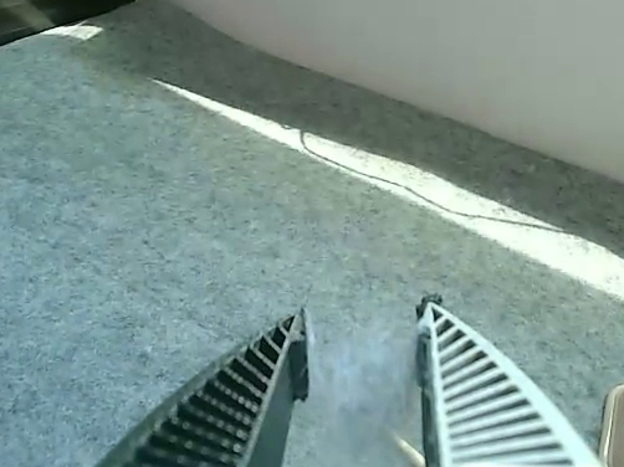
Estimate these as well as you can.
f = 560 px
What is the depth value of the surface at 310,210 (cm)? Digits only.
Answer: 39.2
Based on this photo, what's the distance between the surface at 310,210 and the surface at 490,75 (cm)? Digits only.
Answer: 21.6
From the camera, how far is the surface at 516,436 (cm)? Digits only.
Answer: 8.9
